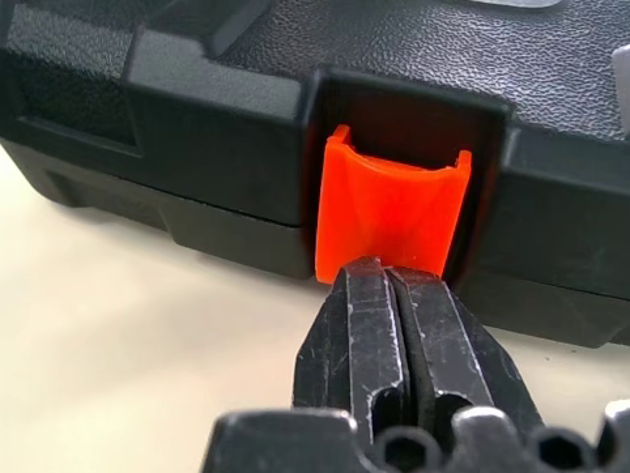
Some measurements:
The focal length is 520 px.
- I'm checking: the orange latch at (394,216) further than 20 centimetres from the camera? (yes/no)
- No.
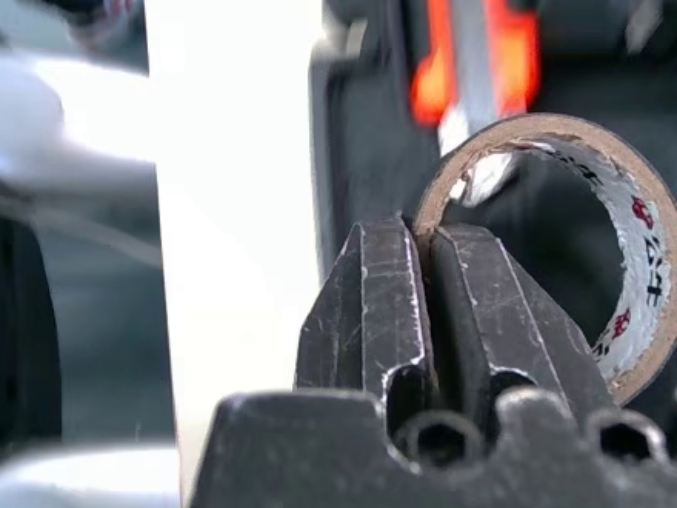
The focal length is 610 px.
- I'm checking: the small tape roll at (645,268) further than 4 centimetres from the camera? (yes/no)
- Yes.
